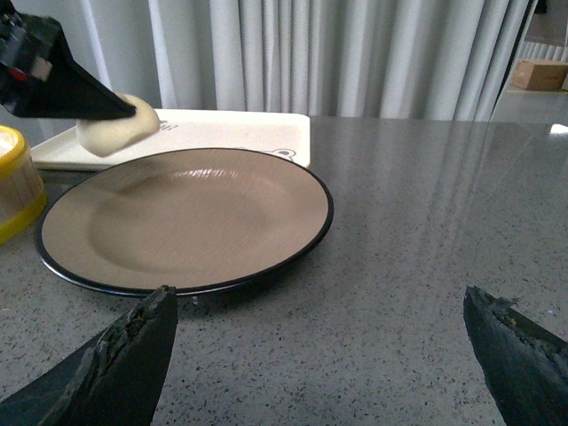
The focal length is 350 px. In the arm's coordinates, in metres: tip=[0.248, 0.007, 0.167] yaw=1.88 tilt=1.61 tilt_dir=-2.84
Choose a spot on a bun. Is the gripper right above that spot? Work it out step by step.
Bun: pixel (115, 125)
Going straight down, the gripper lands: below the picture
Gap right in the picture ≈ -0.148 m
Gap up in the picture ≈ 0.213 m
Picture right, in the arm's axes = (cos(yaw), sin(yaw)) = (cos(1.88), sin(1.88)) = (-0.304, 0.953)
Picture up, in the arm's axes = (-sin(yaw), cos(yaw)) = (-0.953, -0.304)
Move = gap right * picture right + gap up * picture up = -0.148 * (-0.304, 0.953) + 0.213 * (-0.953, -0.304) = (-0.158, -0.206) m
Goal = tip + move = (0.248, 0.007) + (-0.158, -0.206) = (0.090, -0.199) m
Distance to move = sqrt((-0.158)^2 + (-0.206)^2) = 0.260 m
Lined up (within 0.02 m)? 0.260 >= 0.02, so no
